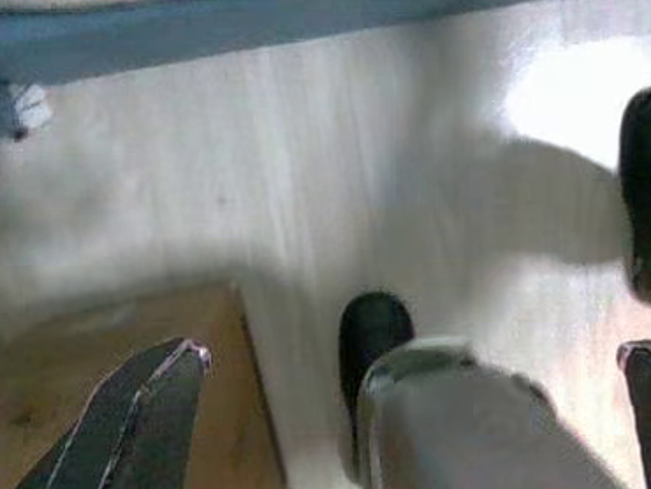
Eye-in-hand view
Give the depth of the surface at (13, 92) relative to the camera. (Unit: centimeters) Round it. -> Roughly 62 cm.
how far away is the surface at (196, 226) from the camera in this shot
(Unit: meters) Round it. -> About 0.66 m.
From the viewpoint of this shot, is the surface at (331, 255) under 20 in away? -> no
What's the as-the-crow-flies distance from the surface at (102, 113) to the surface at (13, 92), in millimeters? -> About 72 mm.
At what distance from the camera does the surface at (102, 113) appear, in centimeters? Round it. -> 65 cm from the camera.
